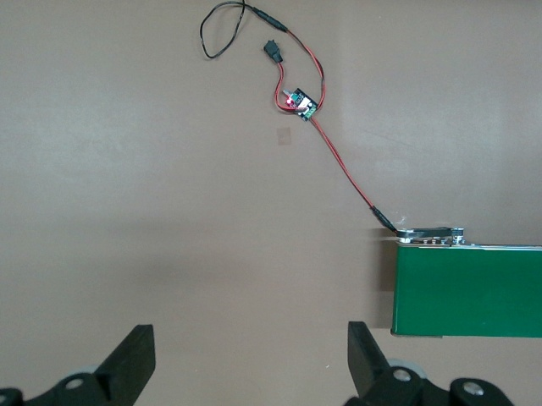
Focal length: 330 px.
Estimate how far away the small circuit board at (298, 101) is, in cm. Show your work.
Physical size ≈ 5.4 cm
Edges: (288, 93), (312, 113)
Apparent size = √((312 − 288)² + (113 − 93)²) = 31 px
Depth = focal length × physical size / apparent size = 330 × 5.4 / 31 = 57.5 cm
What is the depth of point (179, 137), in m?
0.579
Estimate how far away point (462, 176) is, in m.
0.580
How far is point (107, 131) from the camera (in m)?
0.580
